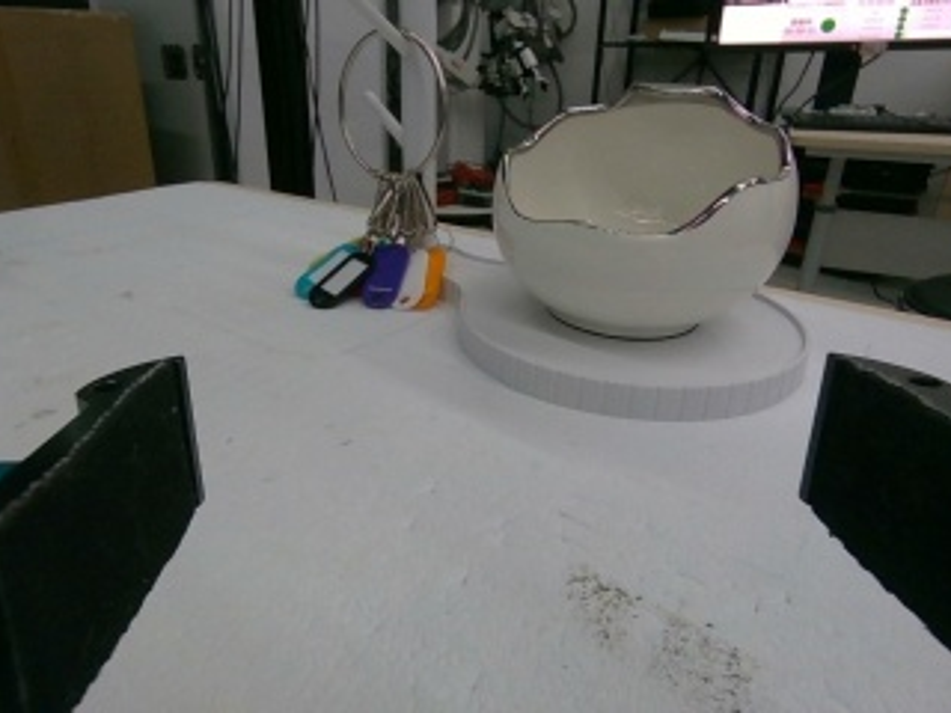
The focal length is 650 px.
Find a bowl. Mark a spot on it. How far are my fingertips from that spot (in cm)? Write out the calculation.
Where the fingertips would meet: pixel (480, 393), depth ≈ 11.2 cm
Bowl: pixel (646, 200), depth ≈ 32.9 cm
Forward = object depth − fingertip depth = 32.9 − 11.2 = 21.7 cm
Right of the fingertips ≈ 10.2 cm
Down from the fingertips ≈ -8.6 cm
Total distance = √(forward² + right² + down²) = √(21.7² + 10.2² + (-8.6)²) = 25.5 cm
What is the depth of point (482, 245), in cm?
48.5
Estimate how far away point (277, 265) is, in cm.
44.3
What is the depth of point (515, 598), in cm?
17.0
